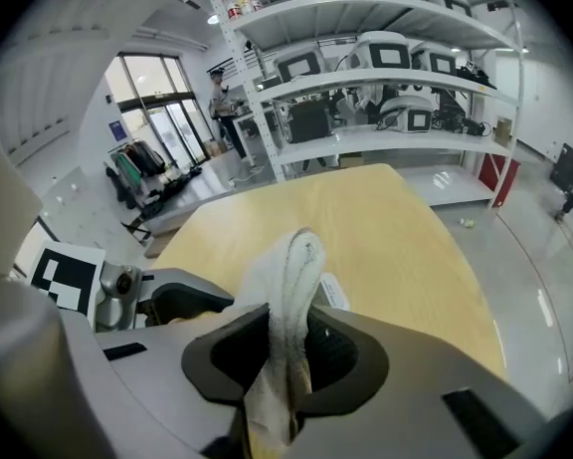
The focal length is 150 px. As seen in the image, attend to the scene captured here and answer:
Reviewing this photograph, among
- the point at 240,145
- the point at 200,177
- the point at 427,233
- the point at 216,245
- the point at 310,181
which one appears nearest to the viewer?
the point at 427,233

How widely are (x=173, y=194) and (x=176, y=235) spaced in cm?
353.1

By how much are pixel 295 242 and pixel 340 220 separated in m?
0.144

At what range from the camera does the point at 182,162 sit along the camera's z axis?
3904mm

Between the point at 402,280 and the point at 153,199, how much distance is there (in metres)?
3.730

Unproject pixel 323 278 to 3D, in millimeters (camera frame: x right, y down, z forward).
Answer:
(37, 48, 141)

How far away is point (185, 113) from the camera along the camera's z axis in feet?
12.808

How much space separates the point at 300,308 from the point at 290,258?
0.109ft

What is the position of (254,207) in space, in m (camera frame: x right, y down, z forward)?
(-0.076, -0.051, 0.345)

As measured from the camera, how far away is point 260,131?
721 millimetres

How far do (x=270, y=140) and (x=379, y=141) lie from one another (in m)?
0.610

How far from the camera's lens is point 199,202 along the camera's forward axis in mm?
2049

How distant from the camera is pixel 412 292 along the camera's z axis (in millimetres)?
116

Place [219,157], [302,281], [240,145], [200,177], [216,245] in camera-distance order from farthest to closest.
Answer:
[219,157] → [200,177] → [240,145] → [216,245] → [302,281]

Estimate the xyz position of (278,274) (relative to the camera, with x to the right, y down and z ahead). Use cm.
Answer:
(-0.6, 3.0, 9.7)

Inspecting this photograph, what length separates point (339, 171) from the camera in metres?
0.350

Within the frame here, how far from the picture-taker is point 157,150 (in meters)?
3.088

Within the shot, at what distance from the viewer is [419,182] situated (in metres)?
1.010

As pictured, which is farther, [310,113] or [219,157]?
[219,157]

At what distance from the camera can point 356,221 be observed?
0.695 ft

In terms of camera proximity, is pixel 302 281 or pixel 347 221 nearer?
pixel 302 281

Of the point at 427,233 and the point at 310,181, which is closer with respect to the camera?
the point at 427,233

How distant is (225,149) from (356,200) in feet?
20.679
